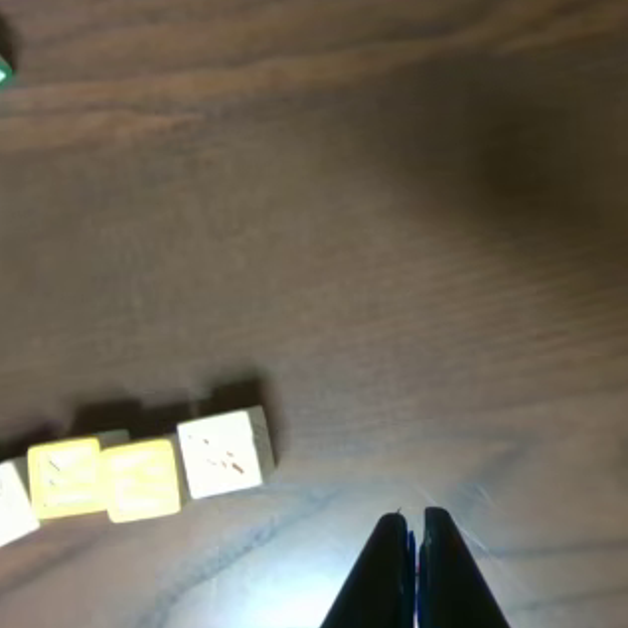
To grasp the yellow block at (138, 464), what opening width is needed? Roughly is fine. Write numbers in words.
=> three centimetres
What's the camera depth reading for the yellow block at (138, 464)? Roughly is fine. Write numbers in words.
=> twenty-six centimetres
